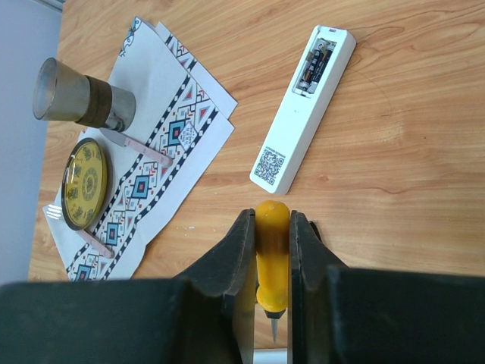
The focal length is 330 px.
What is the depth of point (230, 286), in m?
0.070
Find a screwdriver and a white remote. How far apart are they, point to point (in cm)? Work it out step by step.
Screwdriver: at (270, 211), depth ≈ 13.5 cm
White remote: at (331, 43), depth ≈ 26.8 cm
Gap in the image plane ≈ 13.6 cm
Depth gap = 26.8 − 13.5 = 13.3 cm
Distance = √(gap in the image plane² + depth gap²) = √(13.6² + 13.3²) = 19.0 cm
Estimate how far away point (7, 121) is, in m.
0.697
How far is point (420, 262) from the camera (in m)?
0.225
